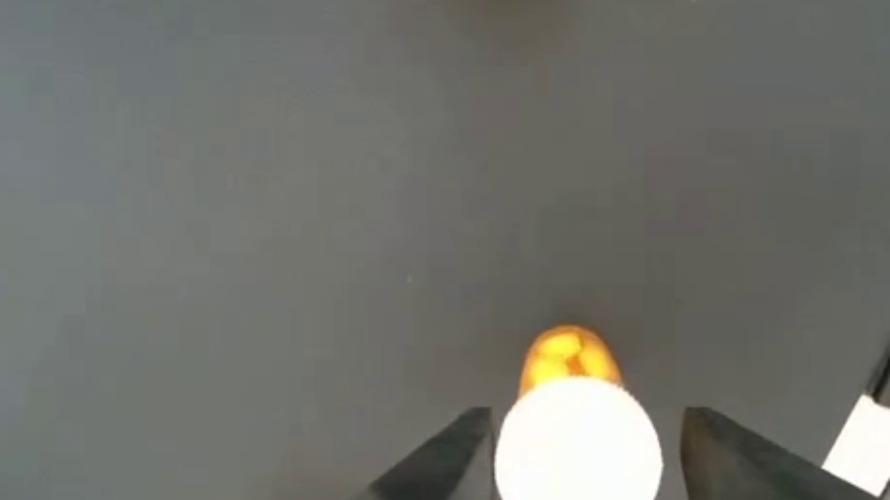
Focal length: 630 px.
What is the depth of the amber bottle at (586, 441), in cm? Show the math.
Physical size ≈ 2.5 cm
Edge pixels: (507, 415), (661, 467)
Size in pixels = √((661 - 507)² + (467 - 415)²) = 163 px
Distance from the camera = focal length · physical size / size in pixels = 630 · 2.5 / 163 = 9.7 cm
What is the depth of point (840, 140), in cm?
14.2
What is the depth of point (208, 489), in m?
0.164
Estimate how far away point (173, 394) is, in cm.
15.9
